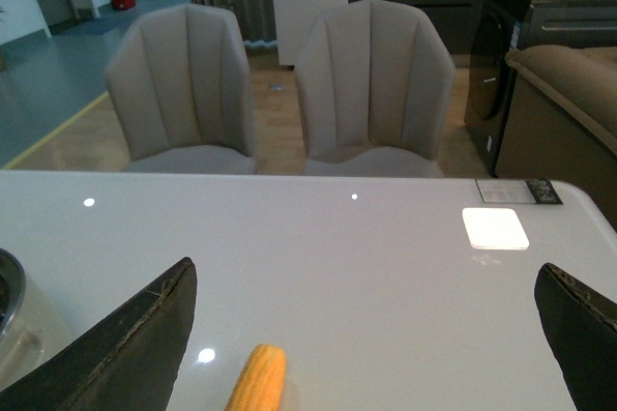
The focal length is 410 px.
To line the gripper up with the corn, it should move 7.8 cm left and 28.4 cm down.
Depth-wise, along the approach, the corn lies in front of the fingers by 15.8 cm.
